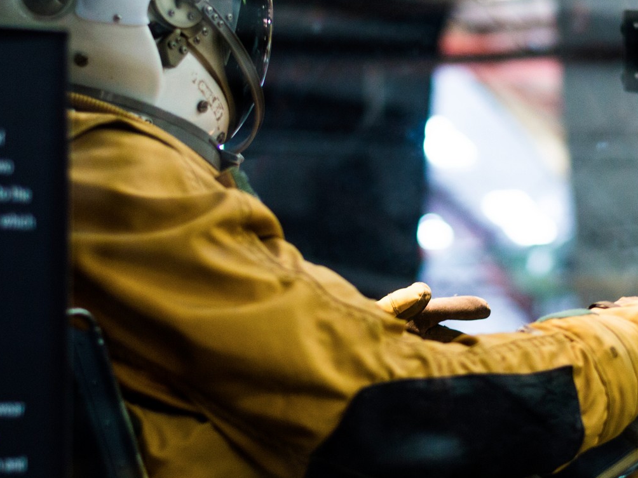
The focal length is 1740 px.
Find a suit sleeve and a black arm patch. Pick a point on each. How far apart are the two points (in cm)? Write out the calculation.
Suit sleeve: pixel (335, 344), depth: about 156.4 cm
Black arm patch: pixel (448, 436), depth: about 160.9 cm
Gap in the image plane: about 13.5 cm
Depth gap = 160.9 - 156.4 = 4.5 cm
Straight-line distance = sqrt(gap in the image plane^2 + depth gap^2) = sqrt(13.5^2 + 4.5^2) = 14.2 cm
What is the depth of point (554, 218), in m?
2.790
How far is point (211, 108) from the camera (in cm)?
191.8
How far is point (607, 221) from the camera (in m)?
2.824
